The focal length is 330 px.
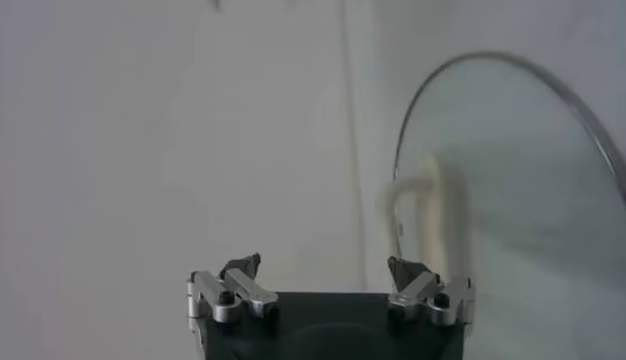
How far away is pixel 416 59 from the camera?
31.4 cm

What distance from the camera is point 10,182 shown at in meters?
0.547

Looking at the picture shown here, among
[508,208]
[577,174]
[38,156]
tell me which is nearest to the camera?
[577,174]

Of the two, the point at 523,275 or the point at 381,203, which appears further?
the point at 381,203

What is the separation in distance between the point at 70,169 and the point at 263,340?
1.924 feet

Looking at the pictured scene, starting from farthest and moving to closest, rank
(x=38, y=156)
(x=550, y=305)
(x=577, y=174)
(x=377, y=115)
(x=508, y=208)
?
(x=38, y=156) > (x=377, y=115) > (x=508, y=208) > (x=550, y=305) > (x=577, y=174)

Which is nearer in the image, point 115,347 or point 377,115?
point 377,115

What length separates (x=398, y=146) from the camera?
0.369 m

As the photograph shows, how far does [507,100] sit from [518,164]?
0.039 m

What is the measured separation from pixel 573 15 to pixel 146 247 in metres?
0.621

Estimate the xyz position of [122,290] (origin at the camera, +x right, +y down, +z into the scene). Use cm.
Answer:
(-33.7, 19.4, 57.0)

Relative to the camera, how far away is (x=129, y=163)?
56.0 centimetres

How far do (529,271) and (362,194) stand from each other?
1.259 ft

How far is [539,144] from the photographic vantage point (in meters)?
0.175

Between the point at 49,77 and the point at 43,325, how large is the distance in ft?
1.394

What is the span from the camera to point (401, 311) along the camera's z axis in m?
0.146

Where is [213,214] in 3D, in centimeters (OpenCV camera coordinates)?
(-17.6, 6.1, 57.5)

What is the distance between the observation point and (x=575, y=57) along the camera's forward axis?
15.2cm

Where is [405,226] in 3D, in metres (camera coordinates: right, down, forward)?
(0.105, 0.053, 0.368)

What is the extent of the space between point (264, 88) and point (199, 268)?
0.337 metres

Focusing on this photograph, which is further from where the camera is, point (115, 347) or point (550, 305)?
point (115, 347)

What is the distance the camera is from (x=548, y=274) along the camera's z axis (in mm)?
177

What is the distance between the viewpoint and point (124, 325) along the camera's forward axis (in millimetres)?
574
